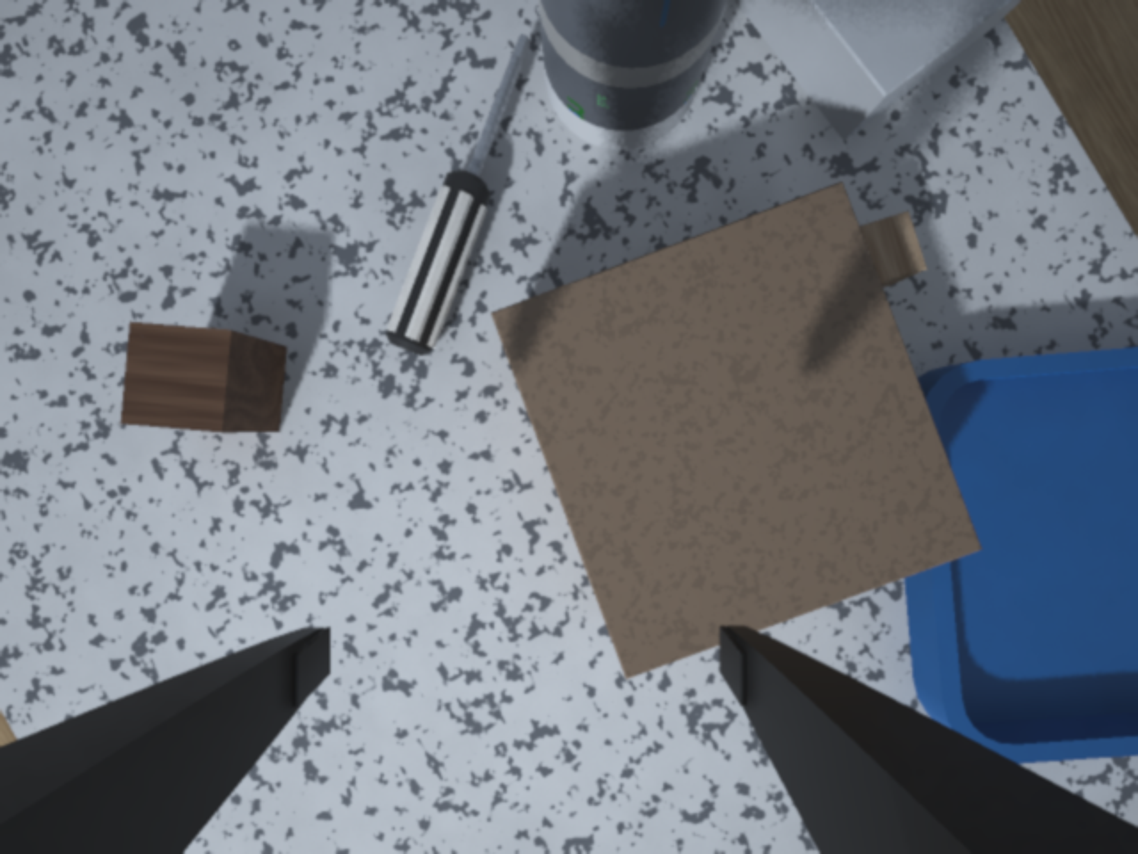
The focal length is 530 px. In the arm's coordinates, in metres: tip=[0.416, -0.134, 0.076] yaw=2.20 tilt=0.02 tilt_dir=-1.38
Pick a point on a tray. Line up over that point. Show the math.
Tray: at (1035, 557)
Going straight down, the gripper lands at: (549, 548)
Gap right in the image ≈ 0.214 m
Gap up in the image ≈ -0.004 m
Image right, in the arm's axes = (cos(yaw), sin(yaw)) = (cos(2.20), sin(2.20)) = (-0.589, 0.808)
Image up, in the arm's axes = (-sin(yaw), cos(yaw)) = (-0.808, -0.589)
Move = gap right × image right + gap up × image up = 0.214 × (-0.589, 0.808) + (-0.004) × (-0.808, -0.589) = (-0.123, 0.175) m
Target = tip + move = (0.416, -0.134) + (-0.123, 0.175) = (0.293, 0.041) m
Distance to move = √((-0.123)² + 0.175²) = 0.214 m
Lined up to begin with (within 0.02 m)? 0.214 ≥ 0.02, so no
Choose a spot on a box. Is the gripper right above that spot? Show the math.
Box: at (735, 429)
Going straight down, the gripper lands at: (549, 548)
Gap right in the image ≈ 0.068 m
Gap up in the image ≈ 0.053 m
Image right, in the arm's axes = (cos(yaw), sin(yaw)) = (cos(2.20), sin(2.20)) = (-0.589, 0.808)
Image up, in the arm's axes = (-sin(yaw), cos(yaw)) = (-0.808, -0.589)
Move = gap right × image right + gap up × image up = 0.068 × (-0.589, 0.808) + 0.053 × (-0.808, -0.589) = (-0.083, 0.024) m
Target = tip + move = (0.416, -0.134) + (-0.083, 0.024) = (0.333, -0.110) m
Distance to move = √((-0.083)² + 0.024²) = 0.086 m
Lined up (within 0.02 m)? 0.086 ≥ 0.02, so no
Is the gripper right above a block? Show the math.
Block: at (201, 379)
Going straight down, the gripper lands at: (549, 548)
Gap right in the image ≈ -0.131 m
Gap up in the image ≈ 0.073 m
Image right, in the arm's axes = (cos(yaw), sin(yaw)) = (cos(2.20), sin(2.20)) = (-0.589, 0.808)
Image up, in the arm's axes = (-sin(yaw), cos(yaw)) = (-0.808, -0.589)
Move = gap right × image right + gap up × image up = -0.131 × (-0.589, 0.808) + 0.073 × (-0.808, -0.589) = (0.018, -0.149) m
Target = tip + move = (0.416, -0.134) + (0.018, -0.149) = (0.434, -0.283) m
Distance to move = √(0.018² + (-0.149)²) = 0.150 m
Lined up (within 0.02 m)? 0.150 ≥ 0.02, so no
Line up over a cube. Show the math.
Cube: at (893, 248)
Going straight down, the gripper lands at: (549, 548)
Gap right in the image ≈ 0.140 m
Gap up in the image ≈ 0.126 m
Image right, in the arm's axes = (cos(yaw), sin(yaw)) = (cos(2.20), sin(2.20)) = (-0.589, 0.808)
Image up, in the arm's axes = (-sin(yaw), cos(yaw)) = (-0.808, -0.589)
Move = gap right × image right + gap up × image up = 0.140 × (-0.589, 0.808) + 0.126 × (-0.808, -0.589) = (-0.184, 0.039) m
Target = tip + move = (0.416, -0.134) + (-0.184, 0.039) = (0.232, -0.095) m
Distance to move = √((-0.184)² + 0.039²) = 0.188 m
Lined up to begin with (within 0.02 m)? 0.188 ≥ 0.02, so no
